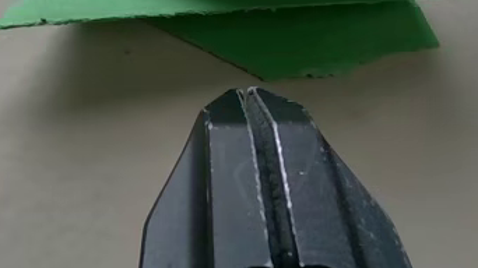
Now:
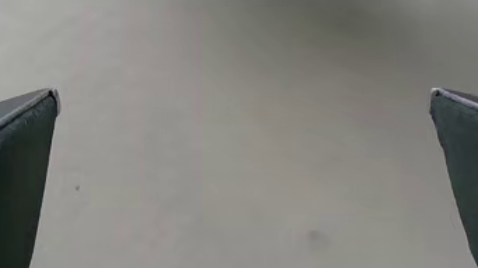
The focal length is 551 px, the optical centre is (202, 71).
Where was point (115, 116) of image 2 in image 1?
out of view
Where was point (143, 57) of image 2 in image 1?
out of view
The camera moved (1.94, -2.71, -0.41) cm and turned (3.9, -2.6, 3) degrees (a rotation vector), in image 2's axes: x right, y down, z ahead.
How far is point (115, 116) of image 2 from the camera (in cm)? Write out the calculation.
In image 1: out of view, so can't triangulate
Depth by eye ~ 18.9 cm
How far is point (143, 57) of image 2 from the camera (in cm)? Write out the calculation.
In image 1: out of view, so can't triangulate
Depth by eye ~ 20.6 cm
